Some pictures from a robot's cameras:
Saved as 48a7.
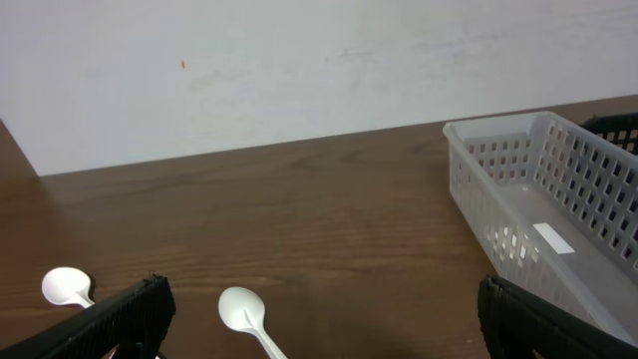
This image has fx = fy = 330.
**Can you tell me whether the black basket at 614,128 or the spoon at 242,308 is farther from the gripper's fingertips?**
The black basket

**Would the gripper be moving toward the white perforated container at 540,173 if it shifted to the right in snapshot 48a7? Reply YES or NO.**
YES

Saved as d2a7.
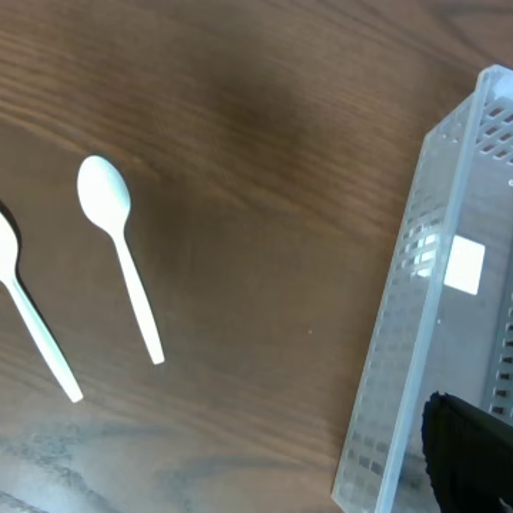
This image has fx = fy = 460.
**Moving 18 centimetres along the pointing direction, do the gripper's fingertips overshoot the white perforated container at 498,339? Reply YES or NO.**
NO

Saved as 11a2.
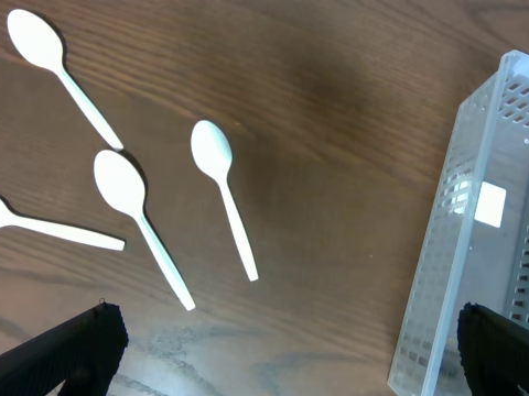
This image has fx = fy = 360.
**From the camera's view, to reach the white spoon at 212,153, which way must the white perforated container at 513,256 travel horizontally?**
Left

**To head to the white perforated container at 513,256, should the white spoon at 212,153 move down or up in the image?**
Down

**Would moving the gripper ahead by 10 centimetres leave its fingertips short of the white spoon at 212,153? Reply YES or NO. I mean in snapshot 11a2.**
YES

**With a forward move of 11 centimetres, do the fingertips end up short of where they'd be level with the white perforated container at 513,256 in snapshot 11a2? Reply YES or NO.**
YES

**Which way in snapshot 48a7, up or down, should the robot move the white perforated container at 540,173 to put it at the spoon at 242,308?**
Down

